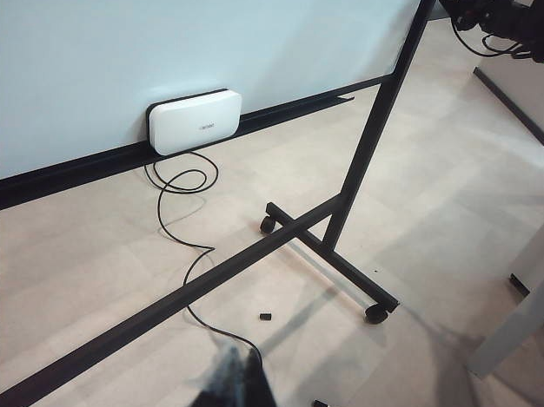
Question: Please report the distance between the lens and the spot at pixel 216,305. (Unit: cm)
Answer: 111.5 cm

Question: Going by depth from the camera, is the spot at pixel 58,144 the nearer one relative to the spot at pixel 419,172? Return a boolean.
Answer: true

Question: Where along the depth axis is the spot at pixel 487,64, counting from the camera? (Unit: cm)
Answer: 293.6 cm

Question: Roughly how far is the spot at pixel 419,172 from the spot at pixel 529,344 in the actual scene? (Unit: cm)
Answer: 90.9 cm

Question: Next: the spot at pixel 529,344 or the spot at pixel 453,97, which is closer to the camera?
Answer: the spot at pixel 529,344

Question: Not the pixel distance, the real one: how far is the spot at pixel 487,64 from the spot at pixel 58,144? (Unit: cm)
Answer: 327.4 cm

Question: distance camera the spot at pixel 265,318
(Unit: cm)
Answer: 110.9 cm

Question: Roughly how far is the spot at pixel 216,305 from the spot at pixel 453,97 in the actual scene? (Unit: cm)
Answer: 235.6 cm

